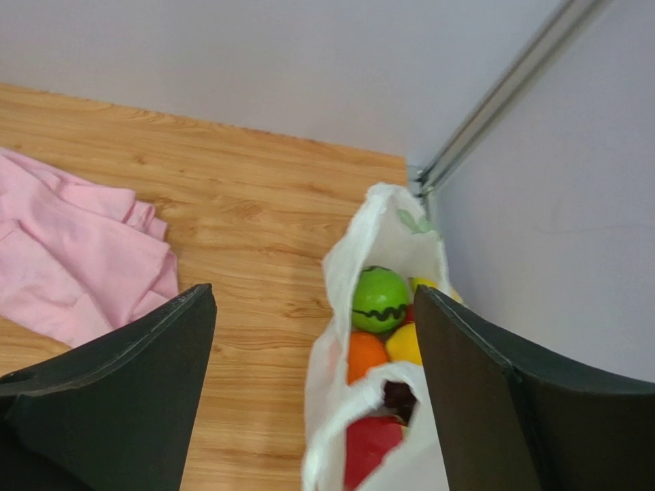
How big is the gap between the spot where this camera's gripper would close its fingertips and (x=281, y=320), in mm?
418

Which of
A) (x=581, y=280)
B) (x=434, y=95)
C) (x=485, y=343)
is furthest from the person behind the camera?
(x=434, y=95)

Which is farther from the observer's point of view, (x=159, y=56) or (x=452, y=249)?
(x=452, y=249)

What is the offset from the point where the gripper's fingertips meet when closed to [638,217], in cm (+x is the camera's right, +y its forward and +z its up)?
(27.2, 23.2, 4.1)

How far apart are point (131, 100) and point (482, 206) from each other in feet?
1.691

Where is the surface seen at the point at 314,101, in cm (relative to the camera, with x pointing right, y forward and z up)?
(-1.8, 62.0, 20.4)

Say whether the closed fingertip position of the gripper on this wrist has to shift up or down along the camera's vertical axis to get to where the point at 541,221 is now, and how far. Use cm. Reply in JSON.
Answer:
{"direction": "up", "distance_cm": 4.3}

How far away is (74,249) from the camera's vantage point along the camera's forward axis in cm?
50.2

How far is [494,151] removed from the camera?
59.4 centimetres

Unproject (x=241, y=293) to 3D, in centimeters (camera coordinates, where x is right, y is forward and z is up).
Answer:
(-10.9, 55.7, -6.1)

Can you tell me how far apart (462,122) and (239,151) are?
0.332 metres

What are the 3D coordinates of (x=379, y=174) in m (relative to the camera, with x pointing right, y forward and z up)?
(0.082, 0.698, 0.113)

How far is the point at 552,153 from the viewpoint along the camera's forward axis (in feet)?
1.605

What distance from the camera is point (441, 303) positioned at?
12.3 centimetres

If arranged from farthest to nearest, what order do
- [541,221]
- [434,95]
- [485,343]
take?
[434,95] → [541,221] → [485,343]

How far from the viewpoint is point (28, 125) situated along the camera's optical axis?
57.1cm

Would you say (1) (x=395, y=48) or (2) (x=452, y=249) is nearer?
(1) (x=395, y=48)

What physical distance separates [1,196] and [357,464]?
19.49 inches

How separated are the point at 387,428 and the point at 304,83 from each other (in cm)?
43.6

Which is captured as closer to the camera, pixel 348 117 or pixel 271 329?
pixel 271 329

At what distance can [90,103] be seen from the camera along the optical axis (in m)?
0.611

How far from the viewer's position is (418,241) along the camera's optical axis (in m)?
0.535

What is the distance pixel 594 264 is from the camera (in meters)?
0.419

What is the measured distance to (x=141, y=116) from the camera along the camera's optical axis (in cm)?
62.4

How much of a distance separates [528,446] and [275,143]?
63.6 centimetres

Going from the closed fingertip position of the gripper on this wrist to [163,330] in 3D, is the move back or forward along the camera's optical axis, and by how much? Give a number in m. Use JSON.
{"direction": "back", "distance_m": 0.048}

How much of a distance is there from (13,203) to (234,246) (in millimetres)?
262
